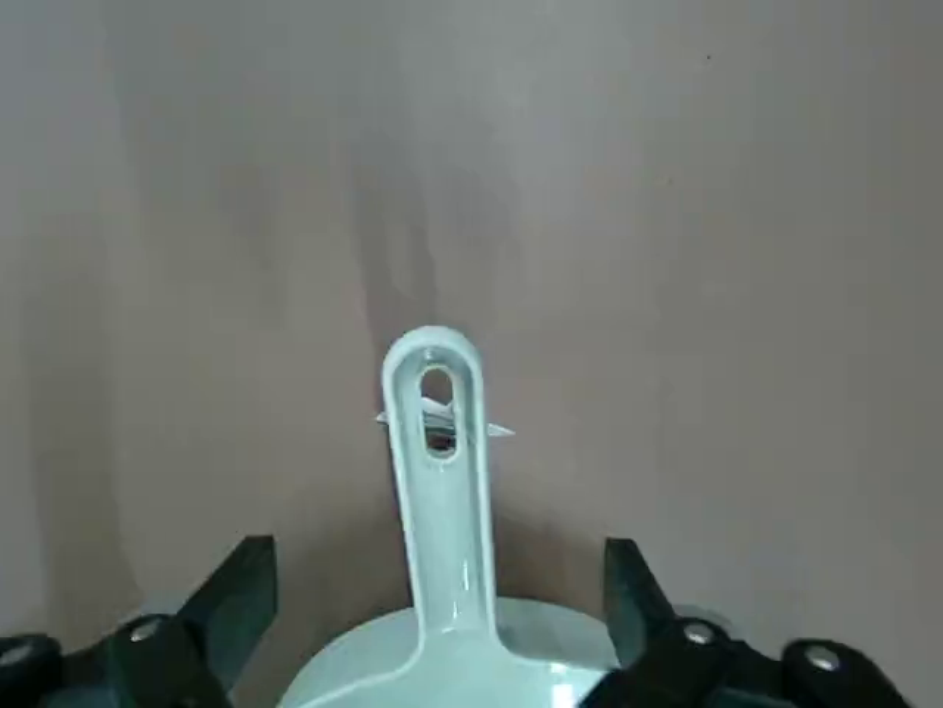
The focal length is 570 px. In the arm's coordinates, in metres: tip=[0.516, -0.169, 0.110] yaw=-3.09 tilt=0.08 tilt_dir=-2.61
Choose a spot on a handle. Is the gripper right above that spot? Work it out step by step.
Handle: pixel (439, 486)
Where the gripper would land: (444, 490)
Gap right in the image ≈ -0.001 m
Gap up in the image ≈ 0.002 m
Image right, in the arm's axes = (cos(yaw), sin(yaw)) = (cos(-3.09), sin(-3.09)) = (-0.999, -0.052)
Image up, in the arm's axes = (-sin(yaw), cos(yaw)) = (0.052, -0.999)
Move = gap right × image right + gap up × image up = -0.001 × (-0.999, -0.052) + 0.002 × (0.052, -0.999) = (0.001, -0.002) m
Goal = tip + move = (0.516, -0.169) + (0.001, -0.002) = (0.517, -0.171) m
Distance to move = √(0.001² + (-0.002)²) = 0.002 m
Lined up (within 0.02 m)? 0.002 < 0.02, so yes
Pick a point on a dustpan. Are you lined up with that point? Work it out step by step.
Dustpan: pixel (469, 648)
Where the gripper would land: (444, 490)
Gap right in the image ≈ 0.010 m
Gap up in the image ≈ -0.067 m
Image right, in the arm's axes = (cos(yaw), sin(yaw)) = (cos(-3.09), sin(-3.09)) = (-0.999, -0.052)
Image up, in the arm's axes = (-sin(yaw), cos(yaw)) = (0.052, -0.999)
Move = gap right × image right + gap up × image up = 0.010 × (-0.999, -0.052) + (-0.067) × (0.052, -0.999) = (-0.013, 0.066) m
Goal = tip + move = (0.516, -0.169) + (-0.013, 0.066) = (0.503, -0.103) m
Distance to move = √((-0.013)² + 0.066²) = 0.067 m
Lined up (within 0.02 m)? 0.067 ≥ 0.02, so no
